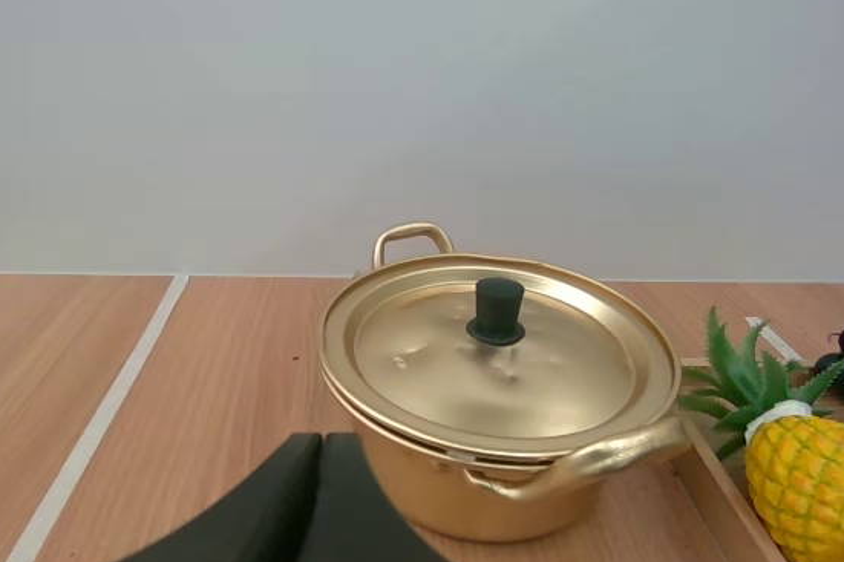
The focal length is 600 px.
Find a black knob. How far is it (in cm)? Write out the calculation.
Position in the image: (498, 313)
Edges: (495, 277), (495, 345)
Span in the image = 345 - 277 = 68 px
Actual span ≈ 3.2 cm
Distance = focal length × actual span / span in the image = 600 × 3.2 / 68 = 28.2 cm
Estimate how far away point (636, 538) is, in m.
0.279
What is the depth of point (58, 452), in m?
0.320
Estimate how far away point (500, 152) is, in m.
0.449
